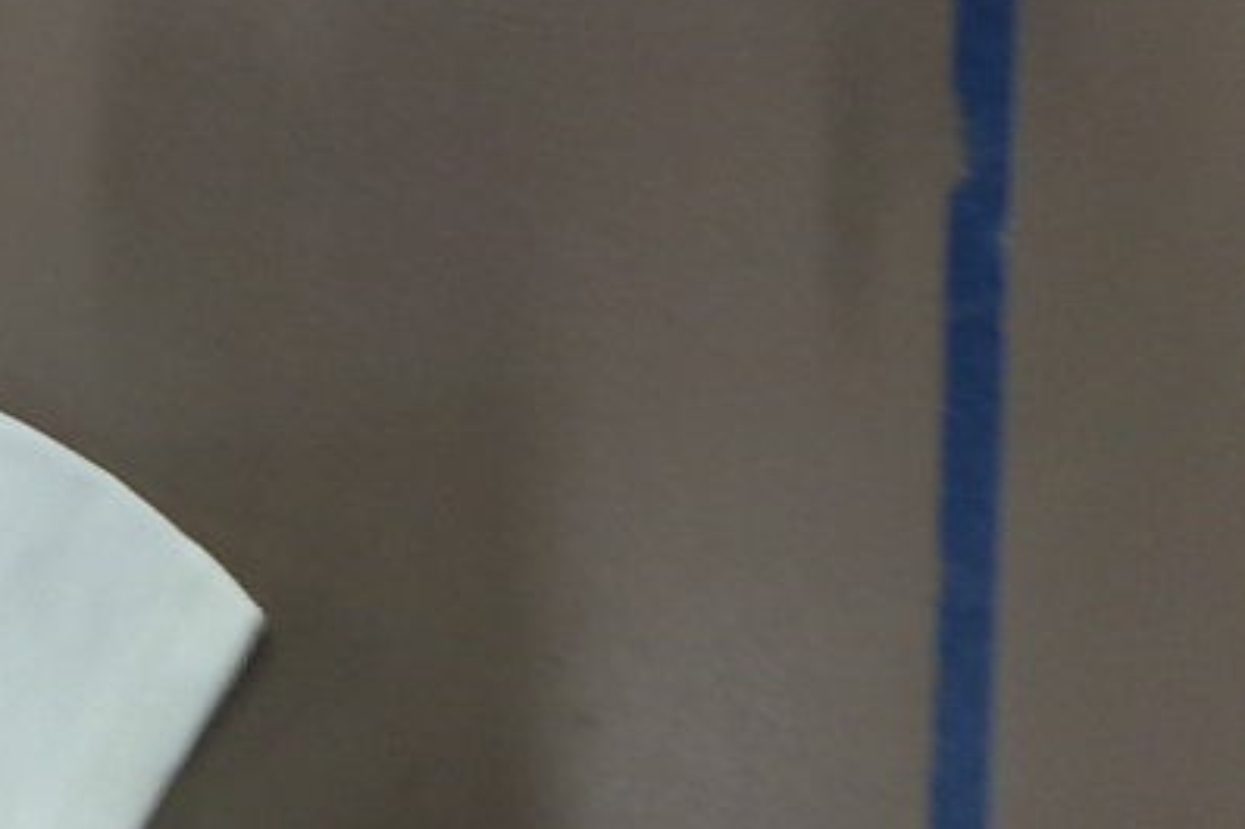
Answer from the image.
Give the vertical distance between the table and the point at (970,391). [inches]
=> 0.0in
